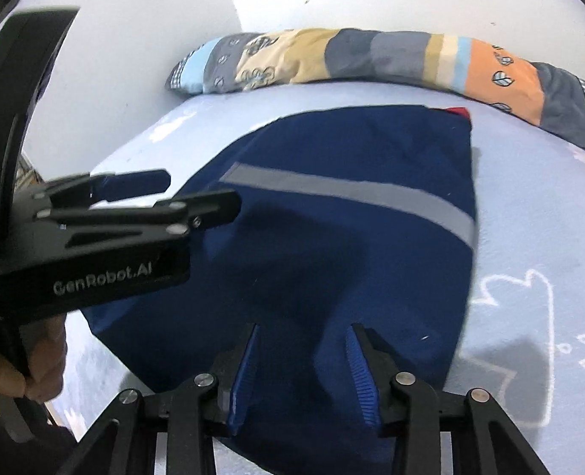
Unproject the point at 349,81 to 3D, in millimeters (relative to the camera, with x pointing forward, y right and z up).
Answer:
(530, 129, 370)

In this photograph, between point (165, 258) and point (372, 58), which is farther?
point (372, 58)

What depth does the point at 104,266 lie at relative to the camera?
6.7cm

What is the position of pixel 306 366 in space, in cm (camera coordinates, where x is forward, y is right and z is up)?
(12.4, 0.7, -6.6)

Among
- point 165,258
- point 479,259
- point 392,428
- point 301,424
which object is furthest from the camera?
point 479,259

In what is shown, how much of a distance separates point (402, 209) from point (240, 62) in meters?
0.676

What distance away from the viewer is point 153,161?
1.534ft

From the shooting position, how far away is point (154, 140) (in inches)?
22.75

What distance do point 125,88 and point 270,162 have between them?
0.799 m

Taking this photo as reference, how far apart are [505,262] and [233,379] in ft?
0.710

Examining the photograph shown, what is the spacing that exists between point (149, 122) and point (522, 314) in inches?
40.13

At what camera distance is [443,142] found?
0.206 m

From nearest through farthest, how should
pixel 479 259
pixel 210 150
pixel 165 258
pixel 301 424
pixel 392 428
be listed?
pixel 392 428, pixel 165 258, pixel 301 424, pixel 479 259, pixel 210 150

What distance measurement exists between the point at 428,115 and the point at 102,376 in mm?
409

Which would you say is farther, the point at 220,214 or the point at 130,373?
the point at 130,373

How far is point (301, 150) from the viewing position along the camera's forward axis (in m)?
0.229

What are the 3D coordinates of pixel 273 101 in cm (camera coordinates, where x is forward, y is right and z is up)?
(52.8, -4.4, 30.3)

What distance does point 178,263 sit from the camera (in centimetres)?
8.3

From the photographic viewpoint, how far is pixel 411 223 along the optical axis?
16.1 cm

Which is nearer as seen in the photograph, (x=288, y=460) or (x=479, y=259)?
(x=288, y=460)

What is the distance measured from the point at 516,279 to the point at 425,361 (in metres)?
0.118

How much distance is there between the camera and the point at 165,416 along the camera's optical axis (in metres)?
0.058

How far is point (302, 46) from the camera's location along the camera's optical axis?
0.513 m
